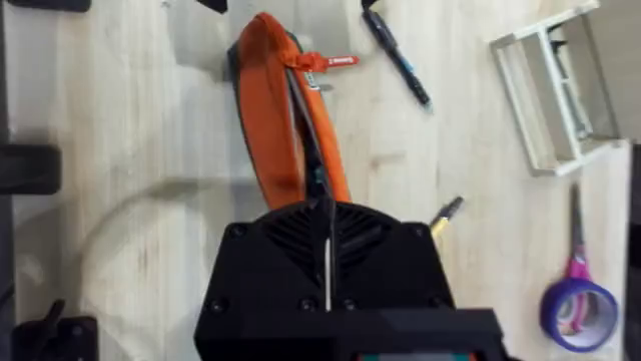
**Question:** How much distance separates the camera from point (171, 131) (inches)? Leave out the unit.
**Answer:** 14.9

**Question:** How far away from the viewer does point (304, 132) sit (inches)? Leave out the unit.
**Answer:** 12.7

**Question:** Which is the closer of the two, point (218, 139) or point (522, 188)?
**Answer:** point (218, 139)

